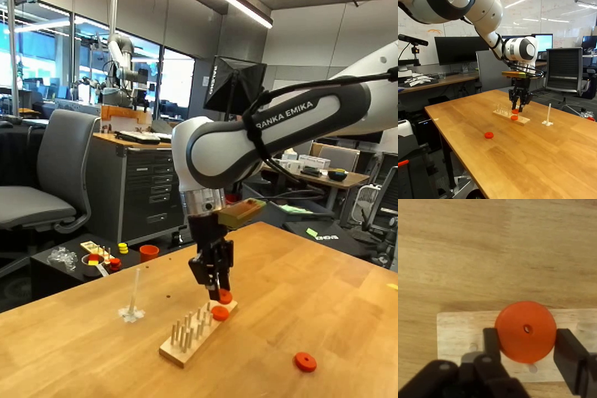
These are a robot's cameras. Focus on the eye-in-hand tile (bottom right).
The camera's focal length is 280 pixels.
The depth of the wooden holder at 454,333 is 20.6 centimeters.
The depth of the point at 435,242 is 22.4 centimeters.
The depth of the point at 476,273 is 22.4 centimeters.
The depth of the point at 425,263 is 22.2 centimeters.
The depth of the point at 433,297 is 22.0 centimeters.
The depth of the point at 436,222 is 22.5 centimeters.
